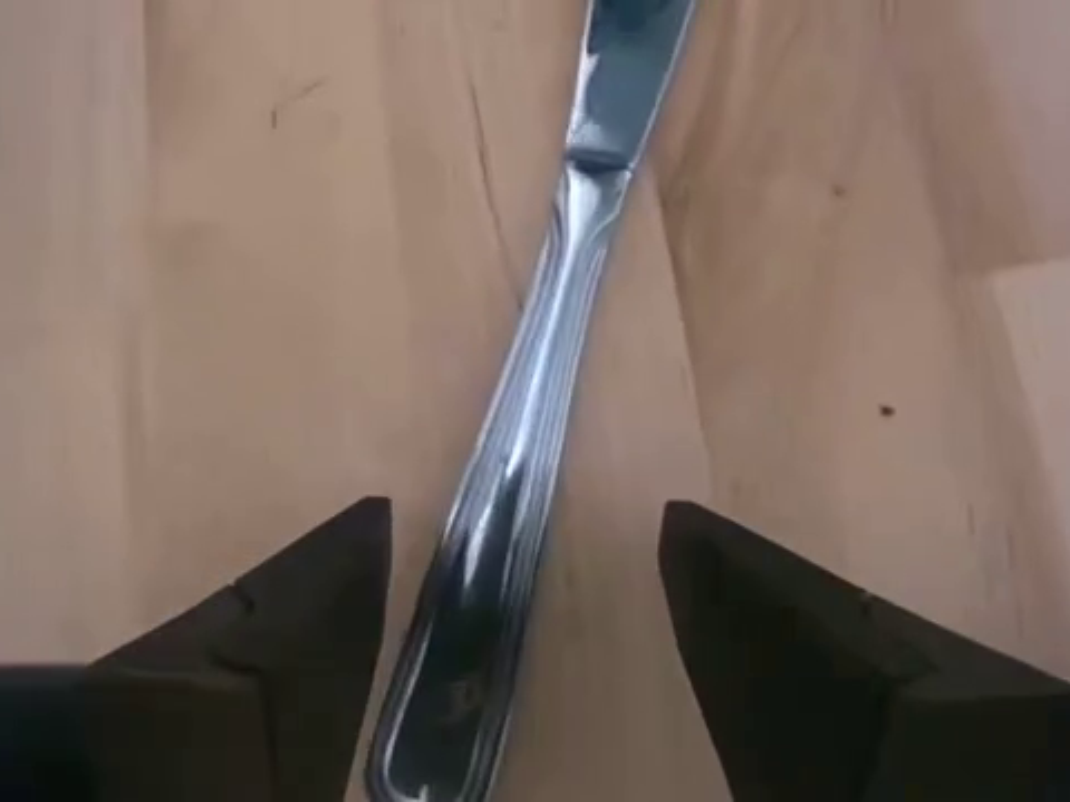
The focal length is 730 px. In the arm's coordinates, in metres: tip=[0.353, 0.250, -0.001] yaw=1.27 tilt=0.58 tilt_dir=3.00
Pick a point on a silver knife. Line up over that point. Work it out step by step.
Silver knife: pixel (533, 377)
Where the gripper would land: (542, 531)
Error right in the picture ≈ -0.002 m
Error up in the picture ≈ 0.026 m
Picture right, in the arm's axes = (cos(yaw), sin(yaw)) = (cos(1.27), sin(1.27)) = (0.296, 0.955)
Picture up, in the arm's axes = (-sin(yaw), cos(yaw)) = (-0.955, 0.296)
Move = error right × picture right + error up × picture up = -0.002 × (0.296, 0.955) + 0.026 × (-0.955, 0.296) = (-0.025, 0.006) m
New position = tip + move = (0.353, 0.250) + (-0.025, 0.006) = (0.328, 0.256) m
Length of the move = √((-0.025)² + 0.006²) = 0.026 m
Lined up before moving (within 0.02 m)? 0.026 ≥ 0.02, so no
